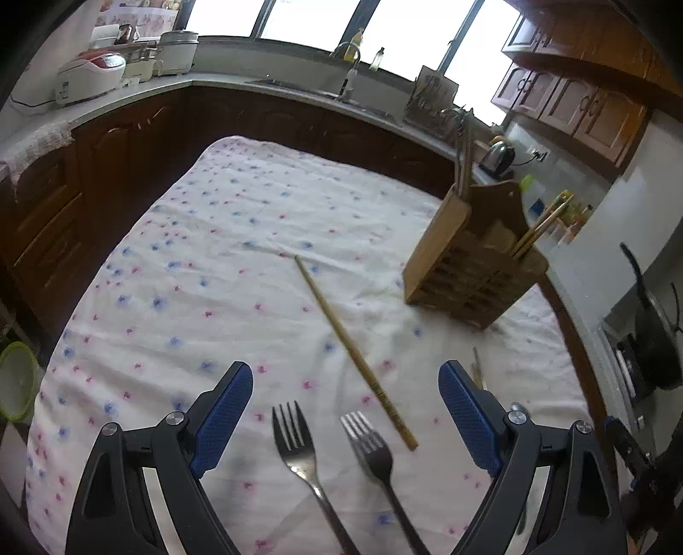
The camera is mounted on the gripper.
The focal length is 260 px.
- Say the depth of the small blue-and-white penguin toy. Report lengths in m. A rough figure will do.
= Small blue-and-white penguin toy not visible.
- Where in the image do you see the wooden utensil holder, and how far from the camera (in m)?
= (474,265), 0.29 metres
